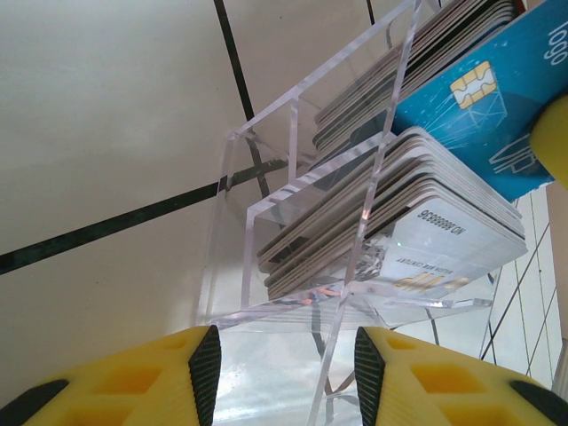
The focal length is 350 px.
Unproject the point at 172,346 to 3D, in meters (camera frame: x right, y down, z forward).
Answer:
(-0.024, 0.029, 0.078)

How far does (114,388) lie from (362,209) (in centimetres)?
6.1

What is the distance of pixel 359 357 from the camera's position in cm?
8.8

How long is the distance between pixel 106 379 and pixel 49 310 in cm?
2.6

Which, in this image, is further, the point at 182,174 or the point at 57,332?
the point at 182,174

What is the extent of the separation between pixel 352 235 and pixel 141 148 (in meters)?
0.062

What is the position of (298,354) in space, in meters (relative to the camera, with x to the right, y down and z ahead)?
(0.006, 0.053, 0.134)

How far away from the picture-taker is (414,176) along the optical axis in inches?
2.83

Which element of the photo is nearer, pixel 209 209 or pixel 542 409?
pixel 542 409

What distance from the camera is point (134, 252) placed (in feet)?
0.308

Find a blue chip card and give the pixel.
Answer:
(470, 98)

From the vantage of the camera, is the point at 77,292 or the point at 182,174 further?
the point at 182,174

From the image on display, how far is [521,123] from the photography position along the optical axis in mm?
86

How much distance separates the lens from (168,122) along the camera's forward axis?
102 mm

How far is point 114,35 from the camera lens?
0.092m

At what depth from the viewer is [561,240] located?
0.518m

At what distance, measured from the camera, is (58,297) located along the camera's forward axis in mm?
81

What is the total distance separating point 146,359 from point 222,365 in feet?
0.145
